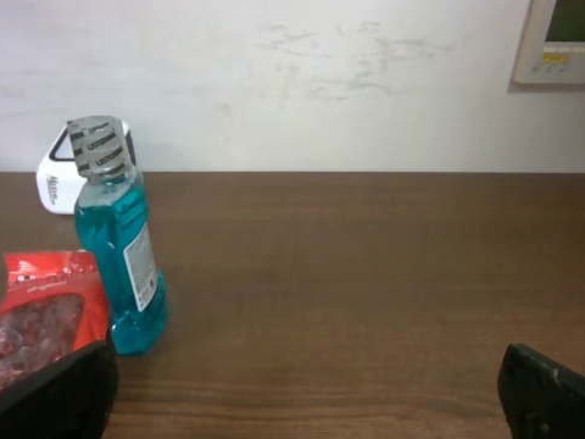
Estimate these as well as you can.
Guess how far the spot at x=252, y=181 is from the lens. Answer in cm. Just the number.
60

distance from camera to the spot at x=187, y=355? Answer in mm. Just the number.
311

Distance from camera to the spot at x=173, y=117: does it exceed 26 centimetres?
yes

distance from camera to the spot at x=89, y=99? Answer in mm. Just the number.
584

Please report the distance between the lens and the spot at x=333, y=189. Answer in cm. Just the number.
57

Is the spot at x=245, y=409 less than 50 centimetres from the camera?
yes

